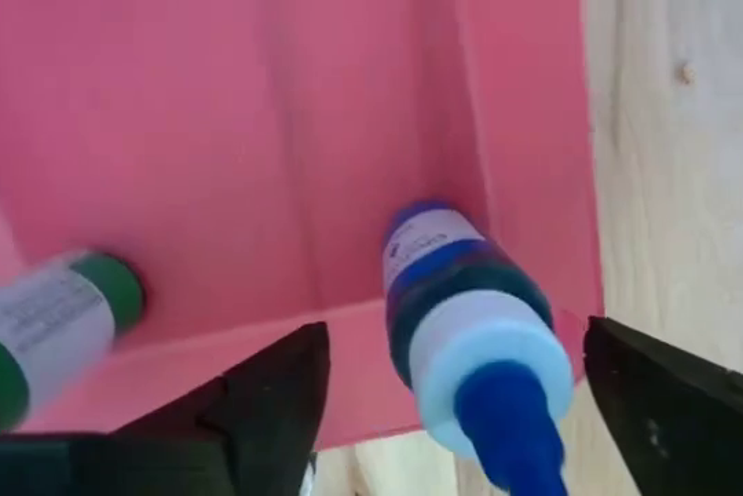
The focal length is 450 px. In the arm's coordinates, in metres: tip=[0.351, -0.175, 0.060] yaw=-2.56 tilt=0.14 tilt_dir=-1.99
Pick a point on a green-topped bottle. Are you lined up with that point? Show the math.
Green-topped bottle: at (44, 331)
Going straight down, the gripper lands at: (453, 330)
Error right in the picture ≈ -0.109 m
Error up in the picture ≈ -0.005 m
Picture right, in the arm's axes = (cos(yaw), sin(yaw)) = (cos(-2.56), sin(-2.56)) = (-0.836, -0.549)
Picture up, in the arm's axes = (-sin(yaw), cos(yaw)) = (0.549, -0.836)
Move = error right × picture right + error up × picture up = -0.109 × (-0.836, -0.549) + (-0.005) × (0.549, -0.836) = (0.088, 0.064) m
Goal = tip + move = (0.351, -0.175) + (0.088, 0.064) = (0.439, -0.111) m
Distance to move = √(0.088² + 0.064²) = 0.109 m
Lined up (within 0.02 m)? 0.109 ≥ 0.02, so no
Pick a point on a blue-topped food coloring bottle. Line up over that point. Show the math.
Blue-topped food coloring bottle: at (471, 331)
Going straight down, the gripper lands at: (453, 330)
Error right in the picture ≈ -0.004 m
Error up in the picture ≈ 0.014 m
Picture right, in the arm's axes = (cos(yaw), sin(yaw)) = (cos(-2.56), sin(-2.56)) = (-0.836, -0.549)
Picture up, in the arm's axes = (-sin(yaw), cos(yaw)) = (0.549, -0.836)
Move = error right × picture right + error up × picture up = -0.004 × (-0.836, -0.549) + 0.014 × (0.549, -0.836) = (0.011, -0.010) m
Goal = tip + move = (0.351, -0.175) + (0.011, -0.010) = (0.362, -0.185) m
Distance to move = √(0.011² + (-0.010)²) = 0.015 m
Lined up to begin with (within 0.02 m)? 0.015 < 0.02, so yes
